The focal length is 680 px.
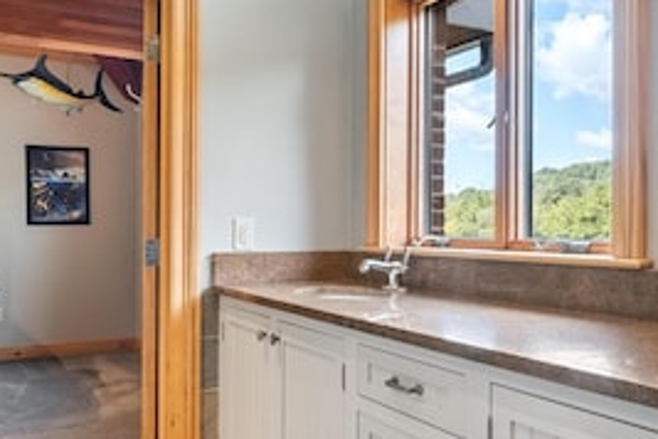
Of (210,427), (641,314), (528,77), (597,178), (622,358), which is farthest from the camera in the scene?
(210,427)

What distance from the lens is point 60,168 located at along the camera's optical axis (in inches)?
247

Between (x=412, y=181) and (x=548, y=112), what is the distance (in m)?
0.75

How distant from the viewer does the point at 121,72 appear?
599 cm

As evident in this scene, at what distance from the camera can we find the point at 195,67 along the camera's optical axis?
2.68 m

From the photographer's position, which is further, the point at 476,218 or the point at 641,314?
the point at 476,218

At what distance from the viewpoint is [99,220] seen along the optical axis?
642 cm

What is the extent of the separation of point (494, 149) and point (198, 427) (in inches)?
58.6

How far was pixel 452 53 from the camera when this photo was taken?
8.87 feet

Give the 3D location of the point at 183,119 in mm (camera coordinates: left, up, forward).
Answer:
(490, 361, 2653)

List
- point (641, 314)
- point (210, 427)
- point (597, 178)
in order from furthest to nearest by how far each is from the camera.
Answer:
point (210, 427)
point (597, 178)
point (641, 314)

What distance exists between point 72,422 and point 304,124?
232 cm

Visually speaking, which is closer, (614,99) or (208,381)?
(614,99)

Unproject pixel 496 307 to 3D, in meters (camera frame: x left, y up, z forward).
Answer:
(-0.50, -0.26, 1.94)

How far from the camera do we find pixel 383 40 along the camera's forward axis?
108 inches

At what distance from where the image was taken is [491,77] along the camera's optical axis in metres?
2.43

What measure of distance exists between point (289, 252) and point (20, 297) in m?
3.97

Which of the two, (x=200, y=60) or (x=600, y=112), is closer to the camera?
(x=600, y=112)

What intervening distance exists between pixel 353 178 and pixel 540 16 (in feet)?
3.53

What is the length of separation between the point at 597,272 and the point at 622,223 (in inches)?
6.4

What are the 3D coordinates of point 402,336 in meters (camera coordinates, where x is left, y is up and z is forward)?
(-0.17, -0.25, 1.47)

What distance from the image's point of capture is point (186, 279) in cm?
267

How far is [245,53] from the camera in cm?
276
